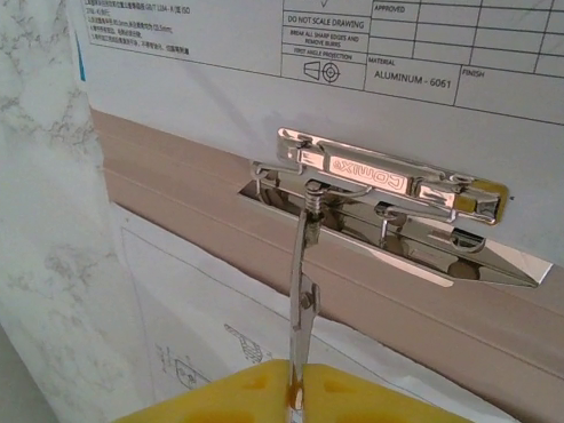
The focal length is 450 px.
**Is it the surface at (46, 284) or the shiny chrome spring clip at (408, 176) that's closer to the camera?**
shiny chrome spring clip at (408, 176)

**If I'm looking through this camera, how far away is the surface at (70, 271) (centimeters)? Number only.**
33.3

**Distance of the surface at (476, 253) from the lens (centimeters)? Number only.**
12.0

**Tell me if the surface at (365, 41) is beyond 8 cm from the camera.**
Yes.

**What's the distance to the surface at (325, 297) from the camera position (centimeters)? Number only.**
16.8

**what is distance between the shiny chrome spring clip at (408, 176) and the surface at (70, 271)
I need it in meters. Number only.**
0.290

